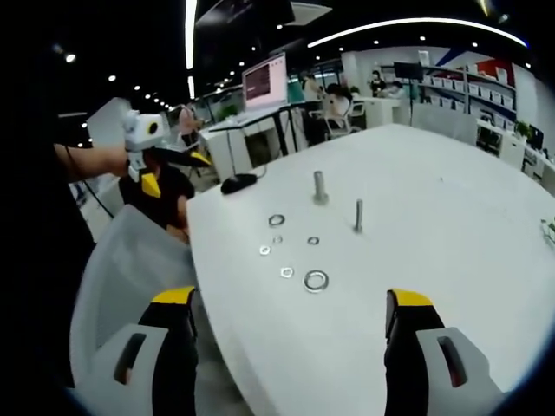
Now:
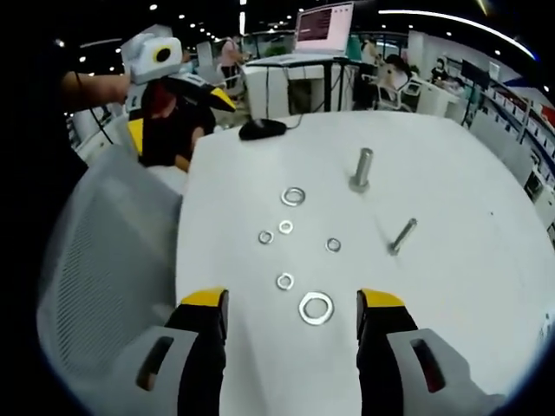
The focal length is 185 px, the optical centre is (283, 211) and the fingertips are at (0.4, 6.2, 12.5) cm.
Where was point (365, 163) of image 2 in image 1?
[319, 182]
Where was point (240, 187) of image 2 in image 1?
[235, 226]
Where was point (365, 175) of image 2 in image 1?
[322, 190]
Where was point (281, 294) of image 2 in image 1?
[286, 281]
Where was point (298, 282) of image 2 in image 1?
[296, 270]
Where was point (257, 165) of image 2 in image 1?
[241, 208]
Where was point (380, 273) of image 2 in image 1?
[352, 248]
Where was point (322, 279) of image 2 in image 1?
[313, 263]
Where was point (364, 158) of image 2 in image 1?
[317, 178]
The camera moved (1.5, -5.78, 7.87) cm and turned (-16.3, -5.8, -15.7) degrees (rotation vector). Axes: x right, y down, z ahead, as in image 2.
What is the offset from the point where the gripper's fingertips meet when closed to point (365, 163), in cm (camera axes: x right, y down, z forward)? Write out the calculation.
In image 1: (319, 182)
Lens distortion: too large to triangulate
Depth ≈ 21.8 cm
Right of the camera ≈ 10.6 cm
Down from the camera ≈ -6.2 cm
From the fingertips = (right, down, depth) - fingertips = (10.6, -6.2, 21.8) - (0.4, 6.2, 12.5) = (10.2, -12.4, 9.3) cm
Between the fingers? no
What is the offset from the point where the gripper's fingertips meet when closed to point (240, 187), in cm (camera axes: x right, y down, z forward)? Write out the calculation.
In image 1: (235, 226)
Lens distortion: small
With the camera's turn undone = (235, 226) rotated by (16.3, 5.8, 15.7) degrees = (258, 162)
Disparity in y = 162 - 187 = -25 px
Pixels from centre = 162 - 211 = -49 px
Depth = (focal length · move down - pixels from centre · move ahead) / disparity = (185 · (-5.78) - (-49) · 7.87) / (-25) = (-1069.3 - (-385.63)) / (-25) = -683.67 / (-25) = 27.3 cm
Right of the camera ≈ -6.6 cm
Down from the camera ≈ -3.6 cm
From the fingertips = (right, down, depth) - fingertips = (-6.6, -3.6, 27.3) - (0.4, 6.2, 12.5) = (-7.0, -9.8, 14.8) cm
Between the fingers? no
